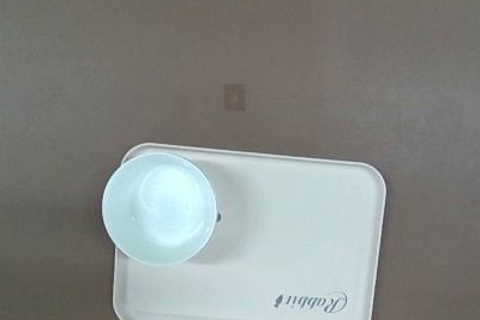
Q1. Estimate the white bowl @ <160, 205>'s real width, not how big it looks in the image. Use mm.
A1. 118 mm

